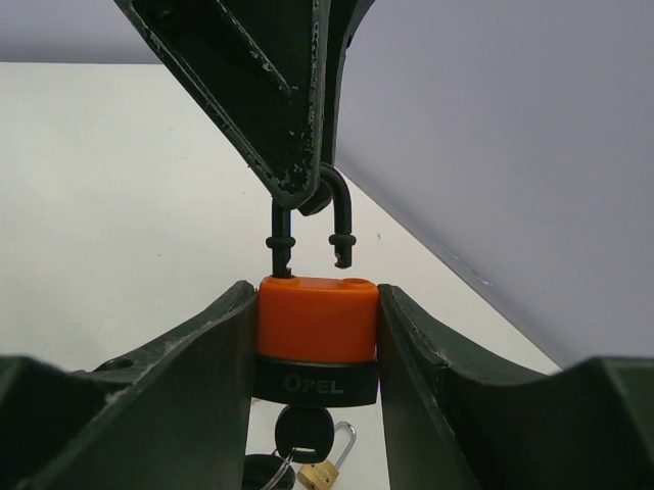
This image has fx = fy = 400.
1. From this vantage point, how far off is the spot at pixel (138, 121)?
I'd estimate 61.1cm.
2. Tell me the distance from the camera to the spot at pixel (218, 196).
I'd estimate 56.6cm.
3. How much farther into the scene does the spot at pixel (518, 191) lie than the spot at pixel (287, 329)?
About 47.9cm further away.
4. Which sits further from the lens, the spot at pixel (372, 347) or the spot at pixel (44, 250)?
The spot at pixel (44, 250), it's more distant.
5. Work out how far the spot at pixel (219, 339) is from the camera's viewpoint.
Estimated at 9.0cm.
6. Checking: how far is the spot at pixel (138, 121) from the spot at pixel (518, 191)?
Straight line: 59.3cm.
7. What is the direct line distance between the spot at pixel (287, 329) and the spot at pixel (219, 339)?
Looks like 4.7cm.
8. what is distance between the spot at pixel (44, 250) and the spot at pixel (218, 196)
Roughly 22.4cm.
